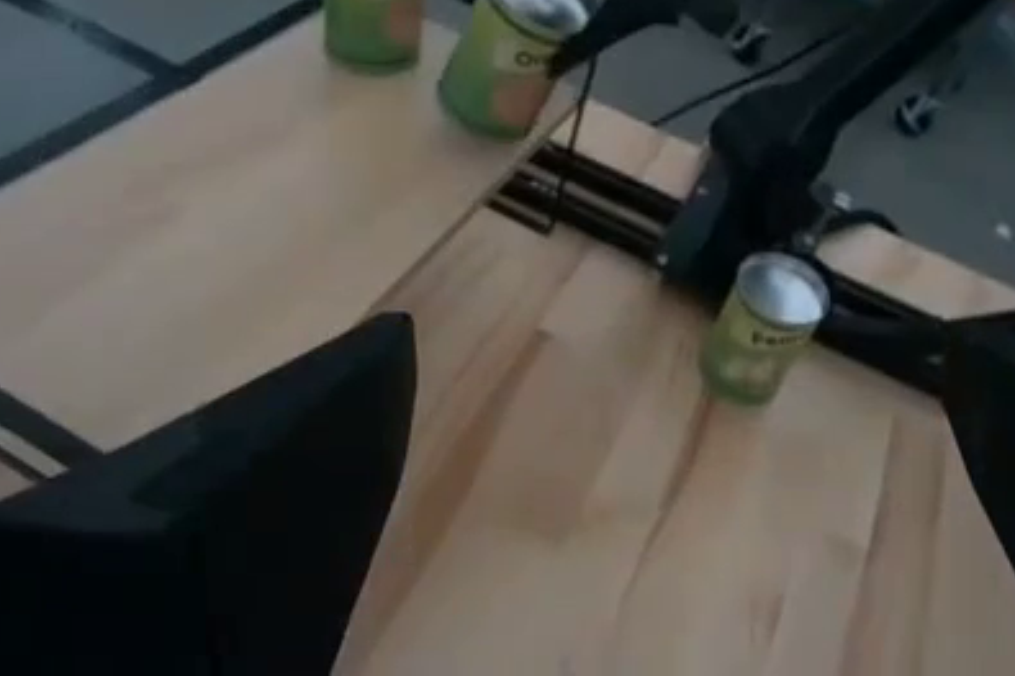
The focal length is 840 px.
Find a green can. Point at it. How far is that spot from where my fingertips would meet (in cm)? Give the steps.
Where the fingertips would meet: pixel (699, 366), depth ≈ 11.0 cm
Green can: pixel (533, 8), depth ≈ 47.4 cm
Ahead = object depth - fingertip depth = 47.4 - 11.0 = 36.4 cm
Right of the fingertips ≈ -6.1 cm
Down from the fingertips ≈ -14.0 cm
Total distance = √(ahead² + right² + down²) = √(36.4² + (-6.1)² + (-14.0)²) = 39.5 cm
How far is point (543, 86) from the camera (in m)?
0.517
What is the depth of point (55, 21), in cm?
212.2
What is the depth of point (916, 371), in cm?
68.2
